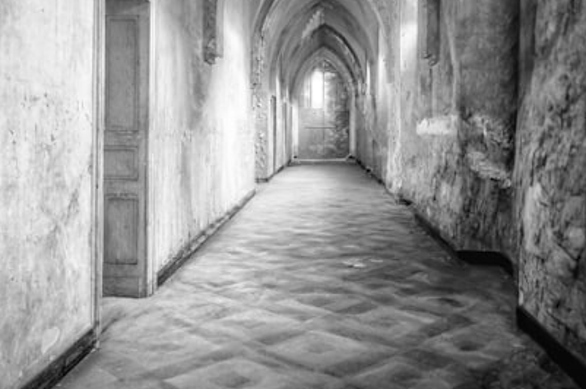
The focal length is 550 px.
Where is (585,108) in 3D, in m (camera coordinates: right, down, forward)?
(1.61, -0.49, 3.00)

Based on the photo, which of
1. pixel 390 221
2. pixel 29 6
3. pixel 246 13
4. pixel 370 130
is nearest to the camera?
pixel 29 6

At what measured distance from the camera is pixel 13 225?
276cm

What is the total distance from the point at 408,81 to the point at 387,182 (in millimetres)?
3467

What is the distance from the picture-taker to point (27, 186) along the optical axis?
2866 millimetres

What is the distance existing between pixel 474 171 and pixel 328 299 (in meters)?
2.37

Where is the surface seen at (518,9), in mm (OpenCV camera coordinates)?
(2397, -1994, 5675)

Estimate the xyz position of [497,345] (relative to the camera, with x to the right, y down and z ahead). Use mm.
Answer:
(1284, 913, 3619)

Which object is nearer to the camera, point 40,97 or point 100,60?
point 40,97

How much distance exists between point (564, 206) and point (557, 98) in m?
0.67

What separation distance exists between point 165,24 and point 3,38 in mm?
2751

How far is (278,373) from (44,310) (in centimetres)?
130

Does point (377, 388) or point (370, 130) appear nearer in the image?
point (377, 388)

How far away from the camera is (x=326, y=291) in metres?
4.80

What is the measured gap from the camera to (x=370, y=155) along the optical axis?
17.8 meters

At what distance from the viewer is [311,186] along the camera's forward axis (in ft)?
45.4

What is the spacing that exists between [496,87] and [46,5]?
4.50m

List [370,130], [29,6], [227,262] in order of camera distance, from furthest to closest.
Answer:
[370,130] > [227,262] > [29,6]

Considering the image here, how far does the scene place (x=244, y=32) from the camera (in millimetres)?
10183

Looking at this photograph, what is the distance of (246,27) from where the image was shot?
33.6ft

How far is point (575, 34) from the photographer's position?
10.1 feet

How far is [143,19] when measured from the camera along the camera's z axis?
4603 millimetres
